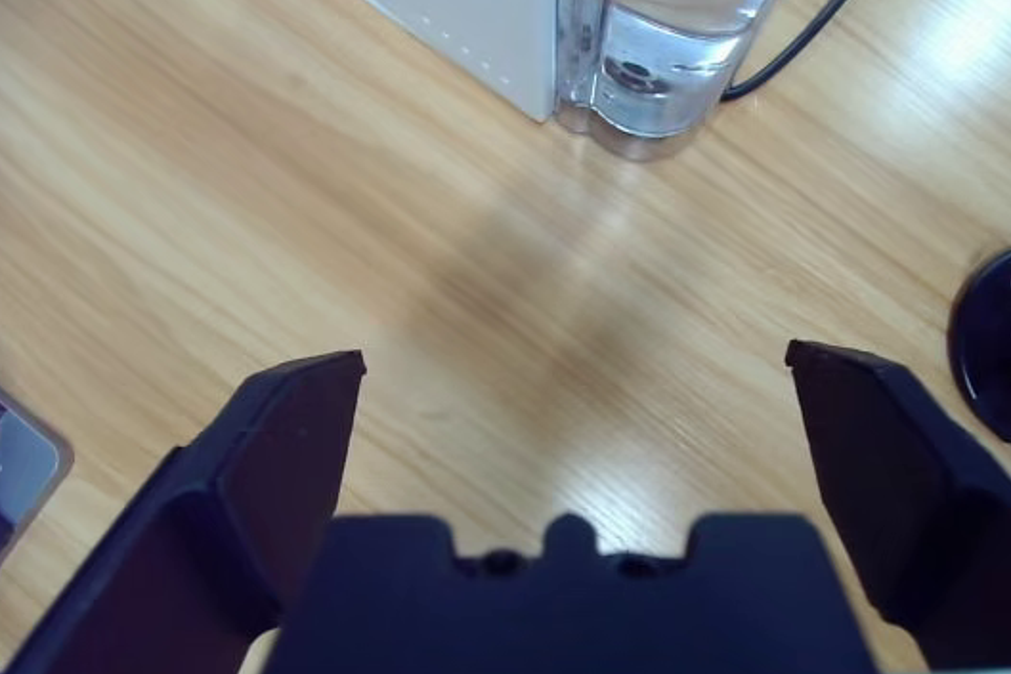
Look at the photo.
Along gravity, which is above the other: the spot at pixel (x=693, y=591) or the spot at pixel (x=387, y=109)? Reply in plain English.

It's the spot at pixel (x=693, y=591).

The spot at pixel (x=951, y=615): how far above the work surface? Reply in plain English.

It's 20.6 centimeters up.

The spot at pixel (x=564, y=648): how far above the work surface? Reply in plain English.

It's 23.7 centimeters up.

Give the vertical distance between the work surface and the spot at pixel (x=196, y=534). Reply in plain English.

Its height is 20.9 centimeters.

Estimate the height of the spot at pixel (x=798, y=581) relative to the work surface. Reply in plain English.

Its height is 23.4 centimeters.

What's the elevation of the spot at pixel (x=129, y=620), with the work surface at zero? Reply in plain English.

It's 21.9 centimeters up.

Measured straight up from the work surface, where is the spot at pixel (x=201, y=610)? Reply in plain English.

It's 20.6 centimeters up.

